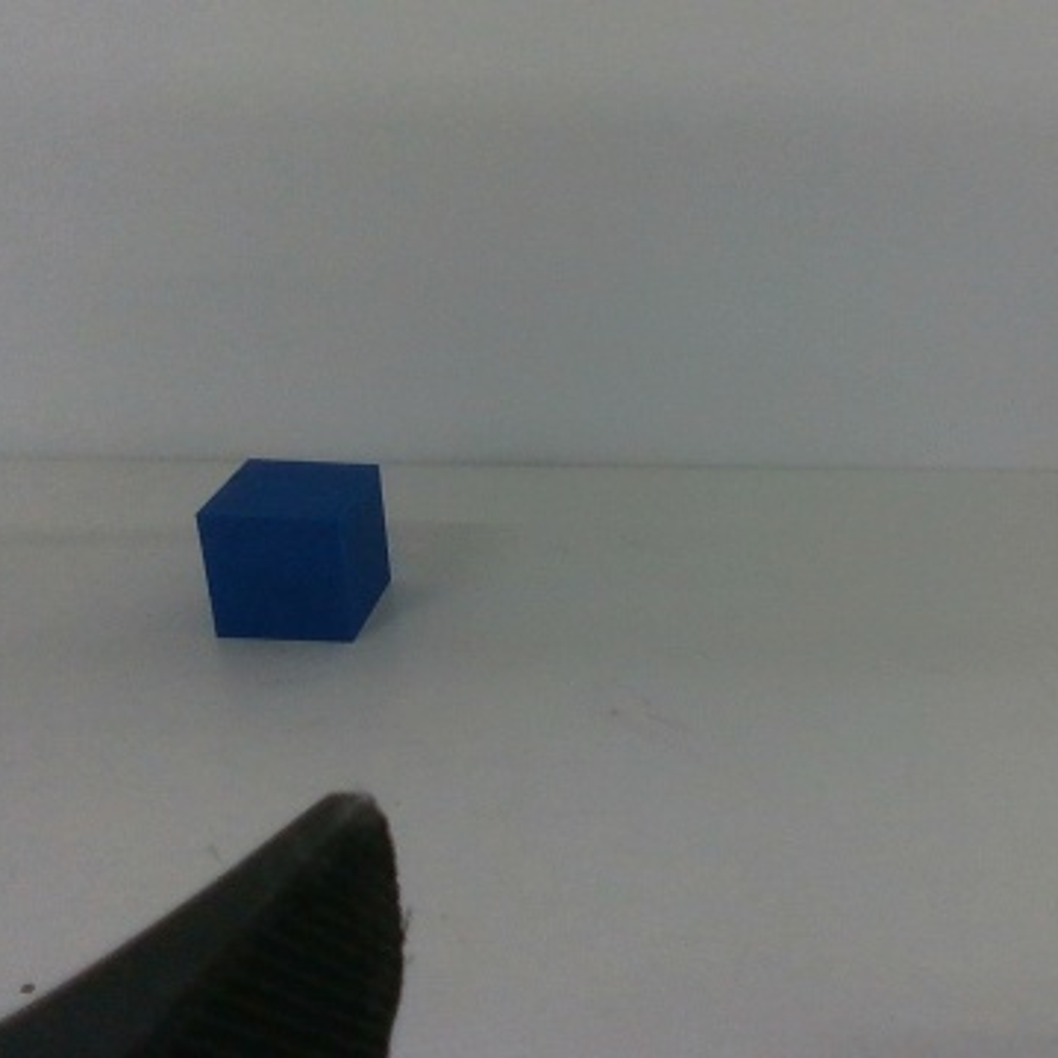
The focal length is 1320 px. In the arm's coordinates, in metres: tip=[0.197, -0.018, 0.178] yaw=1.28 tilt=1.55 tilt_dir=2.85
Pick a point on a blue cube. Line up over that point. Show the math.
Blue cube: pixel (298, 551)
Spot straight below the gripper: below the image
Offset right in the image ≈ -0.161 m
Offset up in the image ≈ 0.344 m
Image right, in the arm's axes = (cos(yaw), sin(yaw)) = (cos(1.28), sin(1.28)) = (0.287, 0.958)
Image up, in the arm's axes = (-sin(yaw), cos(yaw)) = (-0.958, 0.287)
Move = offset right * image right + offset up * image up = -0.161 * (0.287, 0.958) + 0.344 * (-0.958, 0.287) = (-0.376, -0.056) m
Goal = tip + move = (0.197, -0.018) + (-0.376, -0.056) = (-0.179, -0.074) m
Length of the move = sqrt((-0.376)^2 + (-0.056)^2) = 0.380 m
Lined up before moving (within 0.02 m)? 0.380 >= 0.02, so no
